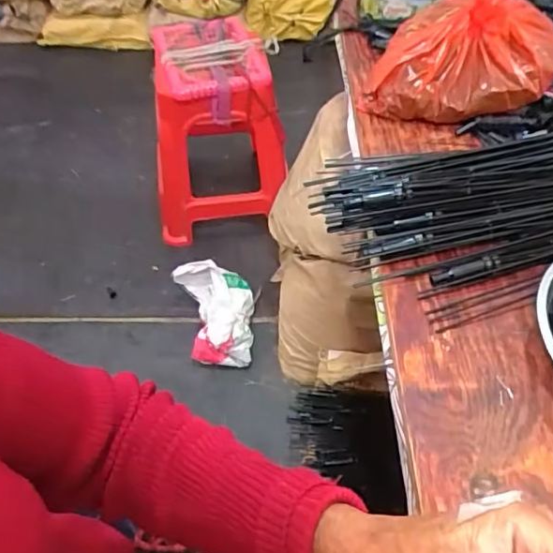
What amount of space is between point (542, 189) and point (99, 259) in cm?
128.8

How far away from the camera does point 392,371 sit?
22.03 inches

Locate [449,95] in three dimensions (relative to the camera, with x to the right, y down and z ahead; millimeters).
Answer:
(237, -249, 732)

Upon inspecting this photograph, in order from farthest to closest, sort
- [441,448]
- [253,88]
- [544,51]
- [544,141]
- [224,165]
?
[224,165], [253,88], [544,51], [544,141], [441,448]

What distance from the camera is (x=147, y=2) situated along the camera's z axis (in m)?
2.223

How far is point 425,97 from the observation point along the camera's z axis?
29.23 inches

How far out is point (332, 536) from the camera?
10.13 inches

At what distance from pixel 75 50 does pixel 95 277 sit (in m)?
1.213

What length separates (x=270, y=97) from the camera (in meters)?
1.366

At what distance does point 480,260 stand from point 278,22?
2117 mm

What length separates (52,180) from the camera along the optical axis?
1.821m

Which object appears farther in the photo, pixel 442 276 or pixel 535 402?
pixel 442 276

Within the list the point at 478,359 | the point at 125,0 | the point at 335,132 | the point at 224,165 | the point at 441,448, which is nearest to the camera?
the point at 441,448

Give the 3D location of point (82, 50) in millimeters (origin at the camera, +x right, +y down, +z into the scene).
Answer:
(-829, -965, 2301)

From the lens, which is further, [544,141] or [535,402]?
[544,141]

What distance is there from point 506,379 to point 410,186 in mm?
241

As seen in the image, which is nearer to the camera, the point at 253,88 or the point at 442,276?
the point at 442,276

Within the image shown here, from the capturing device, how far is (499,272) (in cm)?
58.6

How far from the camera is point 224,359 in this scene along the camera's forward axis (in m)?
1.357

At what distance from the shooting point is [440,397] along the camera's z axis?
19.92 inches

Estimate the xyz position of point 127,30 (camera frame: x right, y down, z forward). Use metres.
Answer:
(-0.632, -1.040, 2.277)

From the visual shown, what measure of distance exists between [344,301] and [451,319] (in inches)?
20.72

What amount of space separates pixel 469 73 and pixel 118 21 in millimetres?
1962
